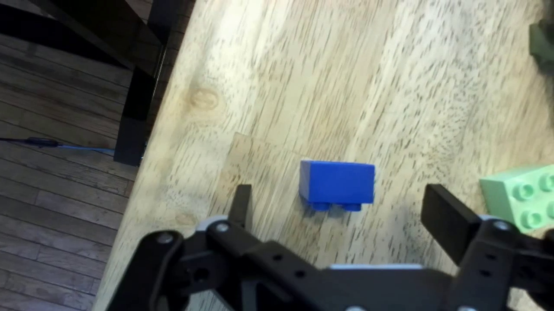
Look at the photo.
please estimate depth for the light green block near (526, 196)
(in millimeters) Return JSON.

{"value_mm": 167}

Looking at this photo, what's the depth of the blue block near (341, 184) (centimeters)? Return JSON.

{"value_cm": 15}

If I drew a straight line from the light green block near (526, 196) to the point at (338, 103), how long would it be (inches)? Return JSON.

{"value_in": 4}

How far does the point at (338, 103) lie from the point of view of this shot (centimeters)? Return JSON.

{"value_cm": 18}

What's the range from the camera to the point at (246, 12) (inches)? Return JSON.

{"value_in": 7}

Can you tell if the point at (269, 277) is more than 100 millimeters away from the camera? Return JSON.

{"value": false}

